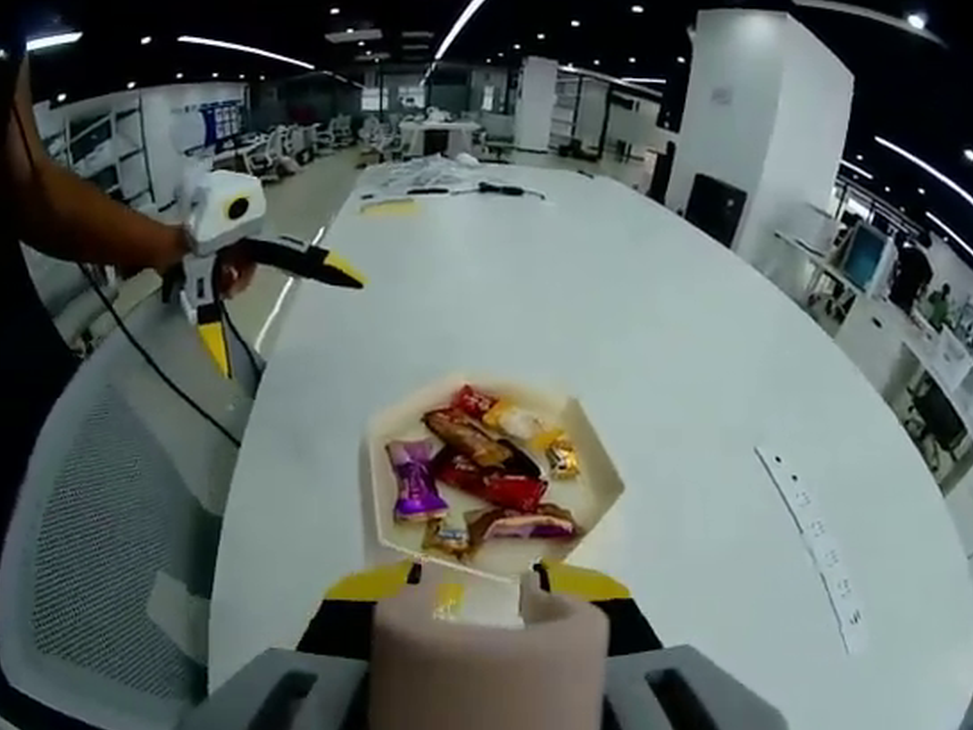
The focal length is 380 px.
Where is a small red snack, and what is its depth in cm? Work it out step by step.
Position in the image: (507, 491)
Opposite edges: (432, 461), (539, 500)
Size in pixels = √((539 - 432)² + (500 - 461)²) = 114 px
Physical size ≈ 9.6 cm
Distance from the camera = focal length · physical size / size in pixels = 380 · 9.6 / 114 = 32.0 cm
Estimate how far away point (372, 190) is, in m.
1.03
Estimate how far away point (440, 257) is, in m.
0.65
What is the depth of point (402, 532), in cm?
27.6
